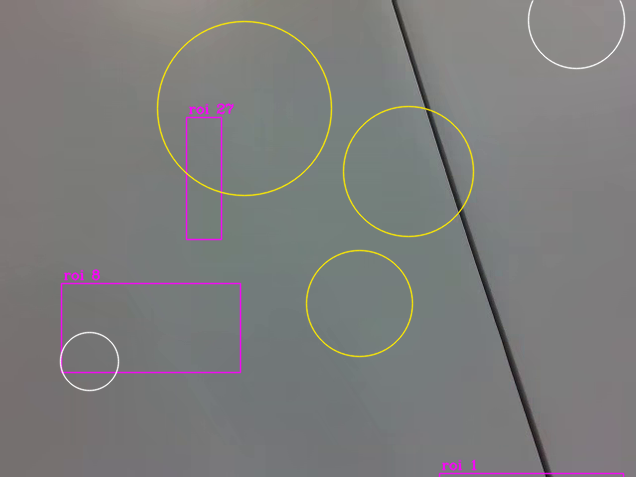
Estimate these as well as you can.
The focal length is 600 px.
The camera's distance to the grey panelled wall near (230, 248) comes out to thirty-nine centimetres.
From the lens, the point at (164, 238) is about forty centimetres away.
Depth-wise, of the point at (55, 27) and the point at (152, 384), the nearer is the point at (152, 384).
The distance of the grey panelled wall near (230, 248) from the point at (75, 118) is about seventeen centimetres.
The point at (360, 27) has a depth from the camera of forty-six centimetres.
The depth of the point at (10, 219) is forty-one centimetres.
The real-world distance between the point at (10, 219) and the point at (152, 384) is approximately sixteen centimetres.
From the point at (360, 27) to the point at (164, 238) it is twenty-two centimetres.
